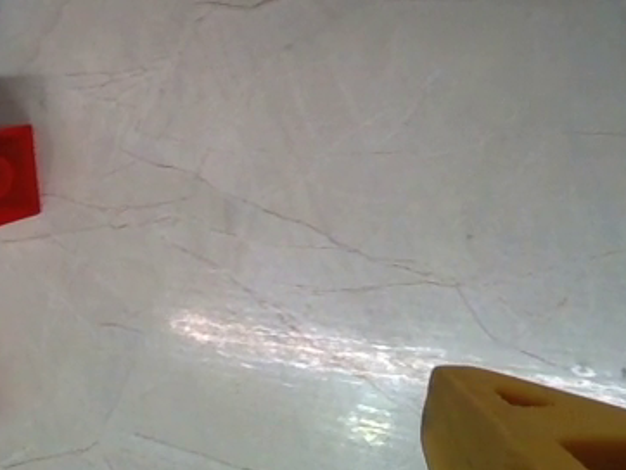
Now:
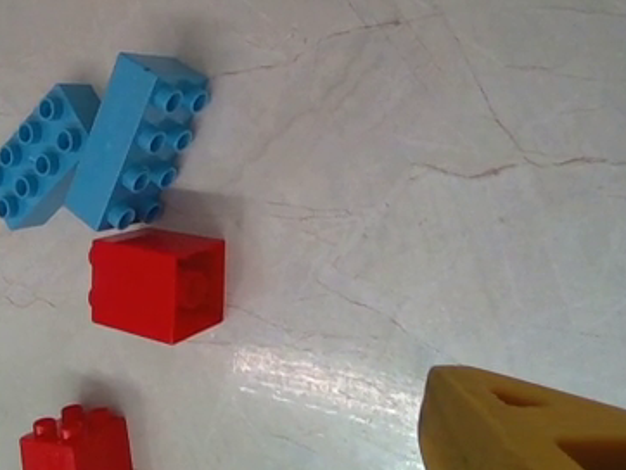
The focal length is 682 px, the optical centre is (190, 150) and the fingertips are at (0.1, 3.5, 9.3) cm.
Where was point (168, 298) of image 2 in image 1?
out of view
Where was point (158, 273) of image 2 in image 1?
out of view
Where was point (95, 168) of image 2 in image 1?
out of view
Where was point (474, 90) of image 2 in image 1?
out of view
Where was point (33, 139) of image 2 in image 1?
out of view
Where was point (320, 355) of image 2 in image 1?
[136, 228]
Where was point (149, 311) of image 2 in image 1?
out of view
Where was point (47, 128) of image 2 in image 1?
out of view
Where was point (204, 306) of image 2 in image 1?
[14, 196]
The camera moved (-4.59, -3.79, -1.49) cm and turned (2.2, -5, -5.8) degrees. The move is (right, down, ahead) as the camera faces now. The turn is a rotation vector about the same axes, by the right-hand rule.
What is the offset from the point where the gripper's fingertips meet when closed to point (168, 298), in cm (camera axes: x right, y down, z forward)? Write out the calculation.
Same point in image 1: out of view, so can't triangulate
Depth ≈ 23.0 cm
Right of the camera = (x − centre x) × depth ÷ focal length = (168 − 190) × 23.0 ÷ 682 = -0.7 cm
Down from the camera = (y − centre y) × depth ÷ focal length = (298 − 150) × 23.0 ÷ 682 = 5.0 cm
Offset = (right, down, depth) − fingertips = (-0.7, 5.0, 23.0) − (0.1, 3.5, 9.3) = (-0.8, 1.5, 13.7) cm
Would closing now pinch that exact spot? no
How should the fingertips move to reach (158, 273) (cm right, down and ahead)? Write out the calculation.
Same point in image 1: out of view, so can't triangulate
Depth ≈ 23.3 cm
Right of the camera = (x − centre x) × depth ÷ focal length = (158 − 190) × 23.3 ÷ 682 = -1.1 cm
Down from the camera = (y − centre y) × depth ÷ focal length = (273 − 150) × 23.3 ÷ 682 = 4.2 cm
Offset = (right, down, depth) − fingertips = (-1.1, 4.2, 23.3) − (0.1, 3.5, 9.3) = (-1.2, 0.7, 14.0) cm
Would closing now pinch that exact spot? no
